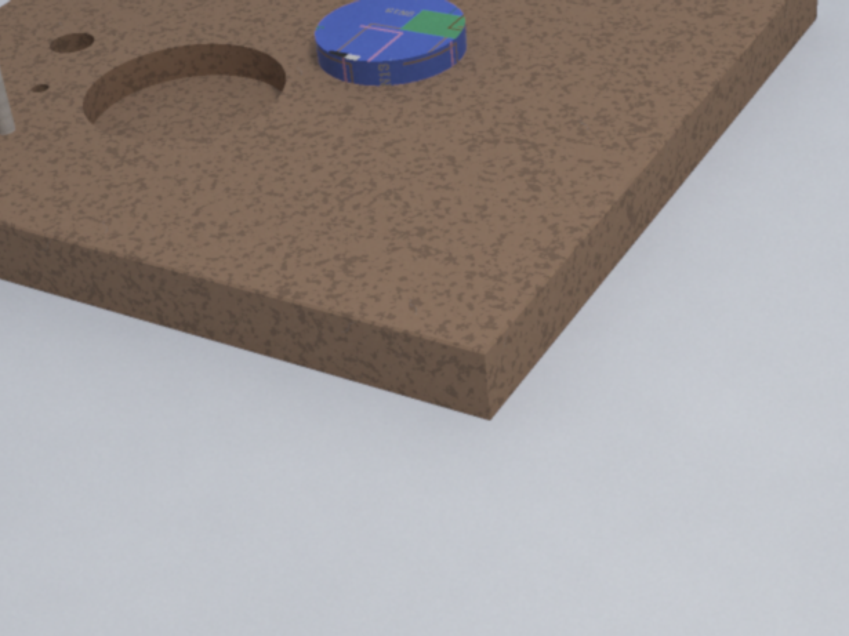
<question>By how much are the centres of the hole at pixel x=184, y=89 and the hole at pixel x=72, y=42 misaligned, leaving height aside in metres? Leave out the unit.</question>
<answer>0.047</answer>
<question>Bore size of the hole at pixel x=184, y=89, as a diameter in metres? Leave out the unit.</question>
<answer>0.050</answer>
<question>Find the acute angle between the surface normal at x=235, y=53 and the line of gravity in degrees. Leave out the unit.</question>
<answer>89</answer>
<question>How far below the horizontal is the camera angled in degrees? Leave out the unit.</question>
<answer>35</answer>
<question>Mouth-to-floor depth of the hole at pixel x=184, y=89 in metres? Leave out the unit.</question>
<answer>0.009</answer>
